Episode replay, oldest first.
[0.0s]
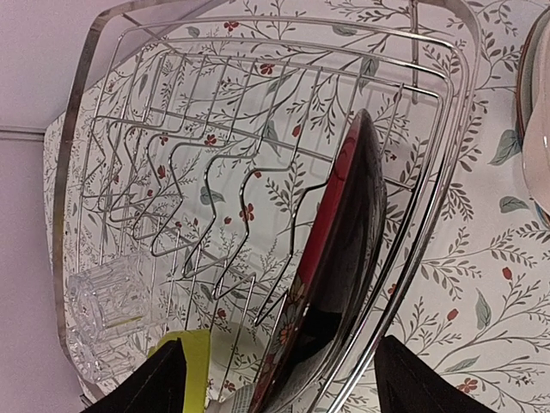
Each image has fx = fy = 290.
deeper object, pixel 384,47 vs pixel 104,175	Pixel 104,175
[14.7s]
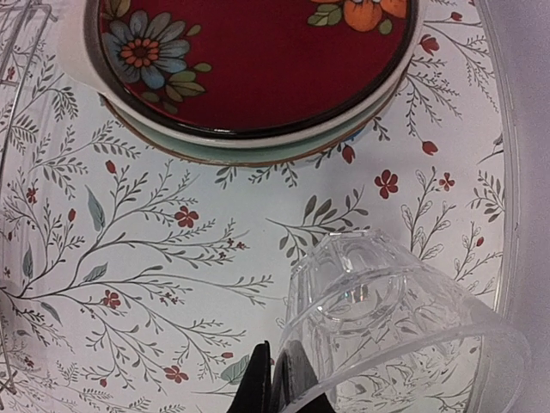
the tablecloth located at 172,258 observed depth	18 cm
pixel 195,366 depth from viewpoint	19 cm
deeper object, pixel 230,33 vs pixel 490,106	Pixel 490,106
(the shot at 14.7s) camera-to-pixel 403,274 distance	18 cm
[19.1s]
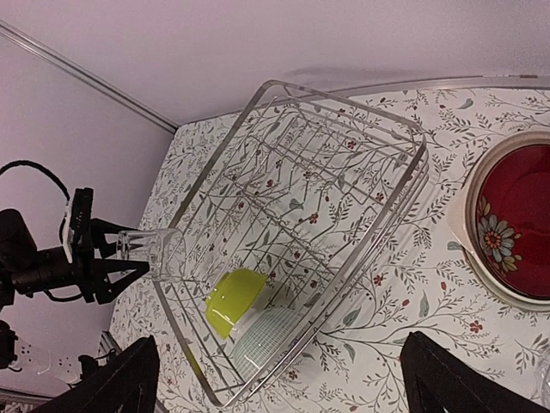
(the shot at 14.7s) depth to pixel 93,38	11 cm
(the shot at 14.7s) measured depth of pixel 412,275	18 cm
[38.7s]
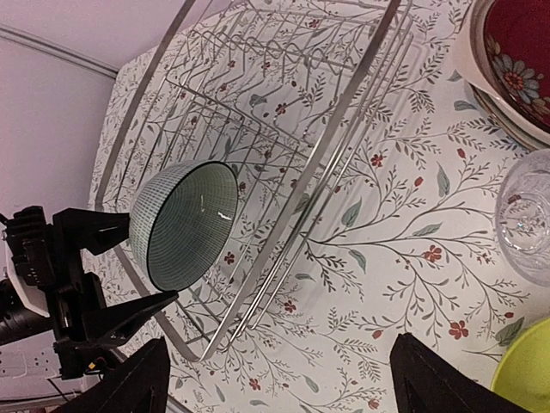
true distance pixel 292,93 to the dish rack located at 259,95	5 cm
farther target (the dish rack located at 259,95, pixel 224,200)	The dish rack located at 259,95
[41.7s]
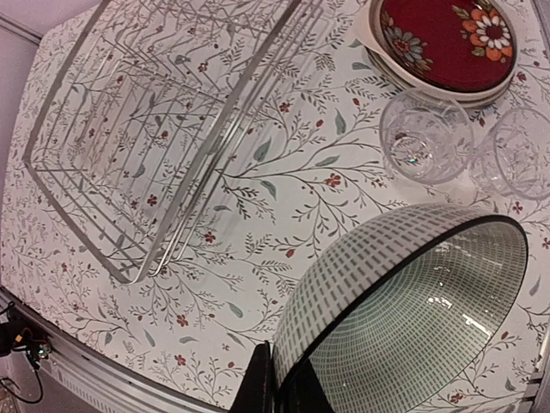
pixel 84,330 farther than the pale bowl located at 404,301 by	28 cm
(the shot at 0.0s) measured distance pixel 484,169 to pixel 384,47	12 cm
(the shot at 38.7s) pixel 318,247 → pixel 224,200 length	11 cm
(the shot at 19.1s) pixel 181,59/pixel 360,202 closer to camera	Pixel 360,202
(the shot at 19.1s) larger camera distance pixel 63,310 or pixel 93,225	Pixel 63,310
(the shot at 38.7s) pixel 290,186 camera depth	33 cm
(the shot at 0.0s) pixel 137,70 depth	34 cm
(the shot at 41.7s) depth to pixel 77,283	42 cm
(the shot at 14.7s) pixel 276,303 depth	18 cm
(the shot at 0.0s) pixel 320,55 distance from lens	22 cm
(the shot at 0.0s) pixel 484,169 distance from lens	17 cm
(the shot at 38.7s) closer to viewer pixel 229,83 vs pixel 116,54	Pixel 229,83
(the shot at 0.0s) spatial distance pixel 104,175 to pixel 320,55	35 cm
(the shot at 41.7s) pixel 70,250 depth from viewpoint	43 cm
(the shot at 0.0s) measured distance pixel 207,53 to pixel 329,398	36 cm
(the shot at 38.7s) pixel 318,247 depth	30 cm
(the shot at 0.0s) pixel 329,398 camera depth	23 cm
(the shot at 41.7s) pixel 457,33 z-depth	25 cm
